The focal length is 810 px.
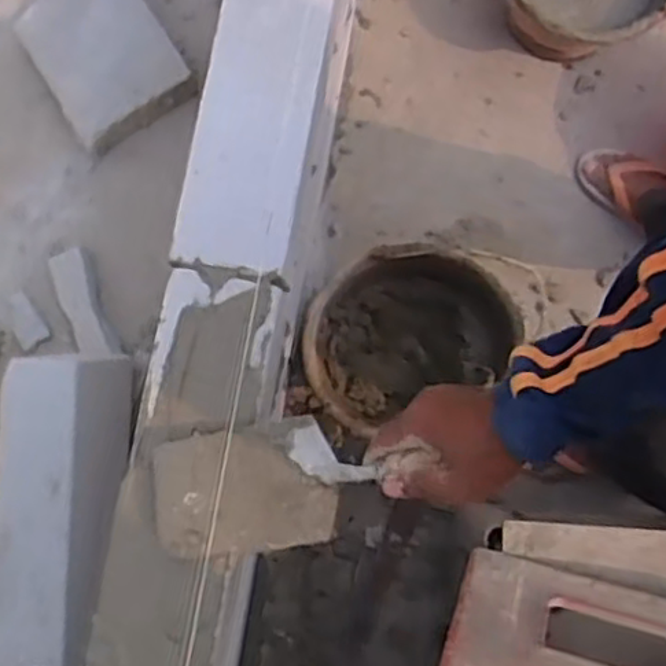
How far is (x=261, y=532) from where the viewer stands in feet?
2.17

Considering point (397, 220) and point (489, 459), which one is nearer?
point (489, 459)

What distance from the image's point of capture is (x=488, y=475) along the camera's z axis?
1.917 feet

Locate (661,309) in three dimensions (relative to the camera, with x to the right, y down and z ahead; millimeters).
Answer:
(191, -15, 478)

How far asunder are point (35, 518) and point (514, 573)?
60.4 centimetres

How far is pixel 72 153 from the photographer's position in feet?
4.37

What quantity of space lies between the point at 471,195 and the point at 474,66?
0.23m

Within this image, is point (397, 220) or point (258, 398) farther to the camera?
point (397, 220)

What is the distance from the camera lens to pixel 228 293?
27.54 inches

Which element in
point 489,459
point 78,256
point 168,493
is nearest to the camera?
point 489,459

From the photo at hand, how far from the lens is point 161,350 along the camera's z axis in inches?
27.17

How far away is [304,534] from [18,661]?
0.59 meters

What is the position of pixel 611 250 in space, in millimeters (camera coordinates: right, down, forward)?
(455, -139, 1334)

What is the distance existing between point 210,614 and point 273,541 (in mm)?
83

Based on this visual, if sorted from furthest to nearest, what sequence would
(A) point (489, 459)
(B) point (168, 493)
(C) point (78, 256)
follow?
(C) point (78, 256), (B) point (168, 493), (A) point (489, 459)

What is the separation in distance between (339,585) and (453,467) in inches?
30.07

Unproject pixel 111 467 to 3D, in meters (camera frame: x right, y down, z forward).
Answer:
(-0.302, 0.180, 1.128)

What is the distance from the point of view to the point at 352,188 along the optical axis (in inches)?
53.13

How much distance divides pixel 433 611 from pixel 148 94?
0.94m

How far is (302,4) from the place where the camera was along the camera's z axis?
0.71 m

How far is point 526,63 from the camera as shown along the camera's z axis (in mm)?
1386

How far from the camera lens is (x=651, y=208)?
116.2 centimetres
